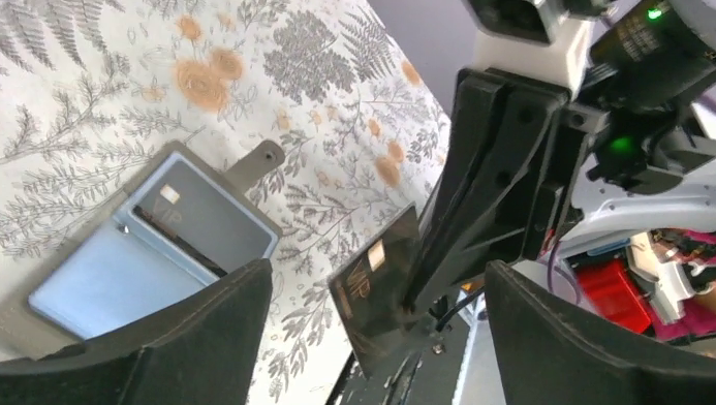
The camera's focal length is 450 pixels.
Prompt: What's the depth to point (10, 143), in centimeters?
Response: ~24.9 cm

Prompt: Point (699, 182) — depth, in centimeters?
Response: ~37.5 cm

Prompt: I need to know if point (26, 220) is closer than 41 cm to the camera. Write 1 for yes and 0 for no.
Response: 1

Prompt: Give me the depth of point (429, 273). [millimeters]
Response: ~220 mm

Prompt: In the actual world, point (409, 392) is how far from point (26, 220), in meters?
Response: ~0.304 m

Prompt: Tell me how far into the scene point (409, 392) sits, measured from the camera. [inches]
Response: ~15.1 in

